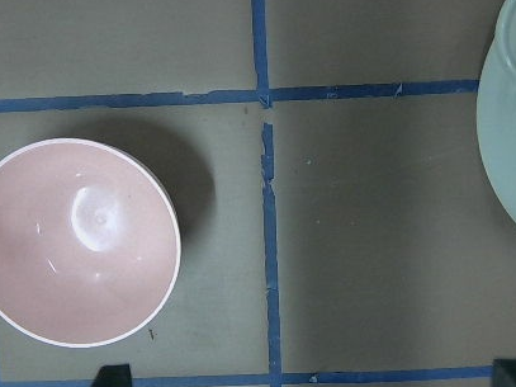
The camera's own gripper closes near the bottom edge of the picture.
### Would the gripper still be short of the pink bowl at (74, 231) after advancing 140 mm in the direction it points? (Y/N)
Y

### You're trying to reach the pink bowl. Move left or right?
left

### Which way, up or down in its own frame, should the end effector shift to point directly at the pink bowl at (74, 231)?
down

